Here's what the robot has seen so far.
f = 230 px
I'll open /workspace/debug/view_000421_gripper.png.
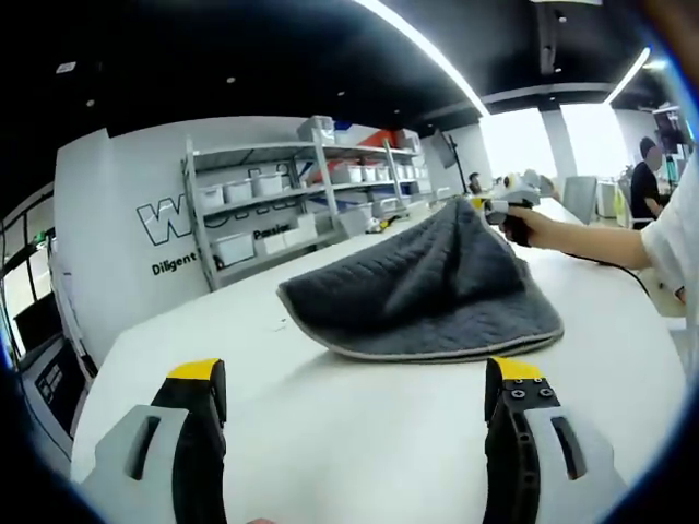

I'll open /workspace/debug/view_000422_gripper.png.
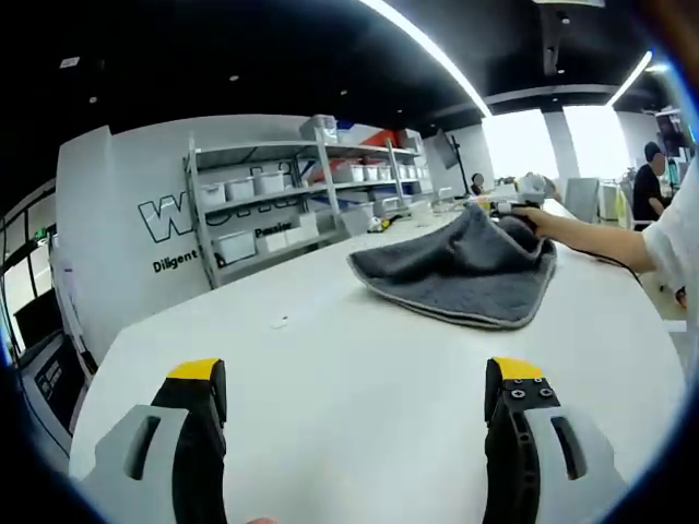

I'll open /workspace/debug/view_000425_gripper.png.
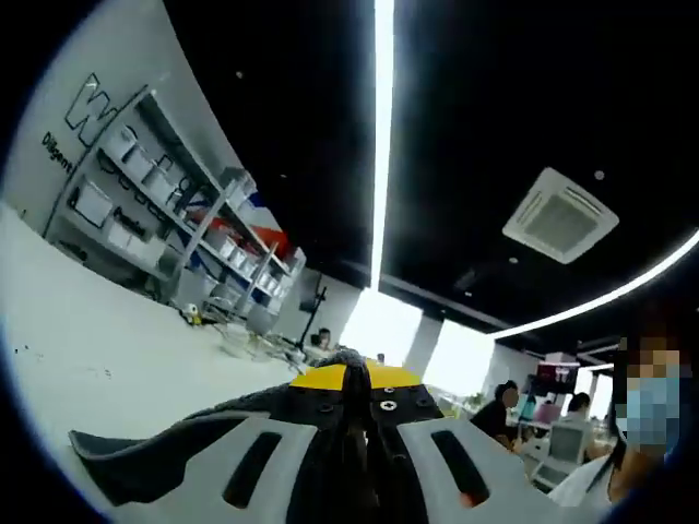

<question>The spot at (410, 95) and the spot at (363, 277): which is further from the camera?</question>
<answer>The spot at (363, 277).</answer>
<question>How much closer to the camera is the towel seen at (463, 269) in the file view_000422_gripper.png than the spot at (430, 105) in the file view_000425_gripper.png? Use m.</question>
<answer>1.25 meters.</answer>
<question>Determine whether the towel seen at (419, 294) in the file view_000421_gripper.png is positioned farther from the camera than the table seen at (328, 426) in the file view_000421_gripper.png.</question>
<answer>Yes.</answer>
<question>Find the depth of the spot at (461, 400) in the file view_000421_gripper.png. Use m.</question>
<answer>0.15 meters.</answer>
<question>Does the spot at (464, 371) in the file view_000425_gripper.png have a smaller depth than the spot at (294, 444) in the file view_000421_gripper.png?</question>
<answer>No.</answer>
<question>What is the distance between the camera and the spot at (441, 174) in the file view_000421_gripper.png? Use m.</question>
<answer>5.41 meters.</answer>
